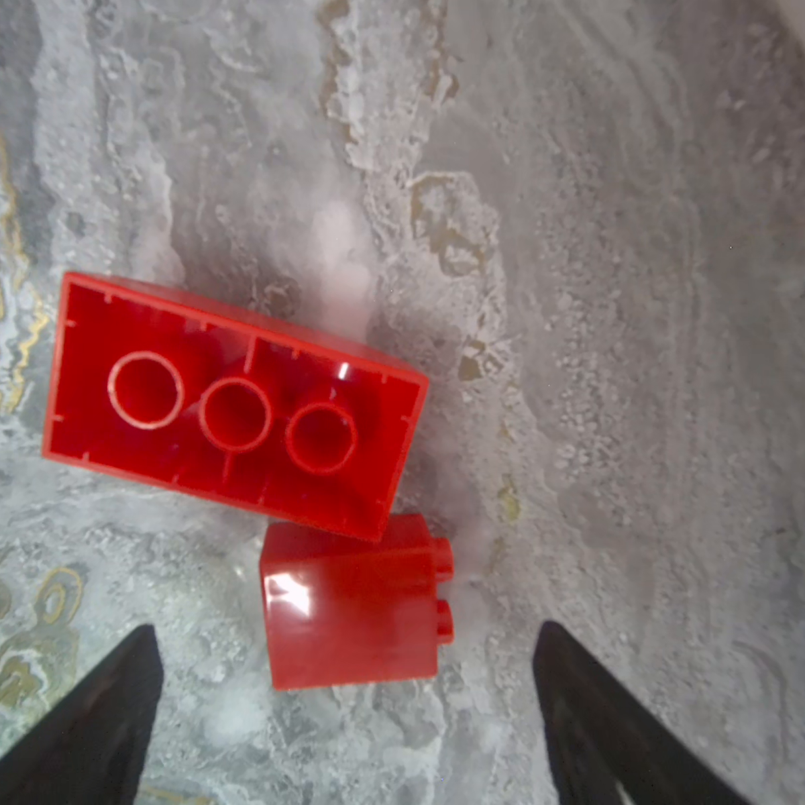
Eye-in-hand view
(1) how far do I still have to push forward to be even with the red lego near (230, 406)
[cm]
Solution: 1.4 cm
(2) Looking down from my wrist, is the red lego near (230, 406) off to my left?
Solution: yes
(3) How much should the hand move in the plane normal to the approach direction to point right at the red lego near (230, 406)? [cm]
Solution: left by 2.0 cm, up by 4.7 cm
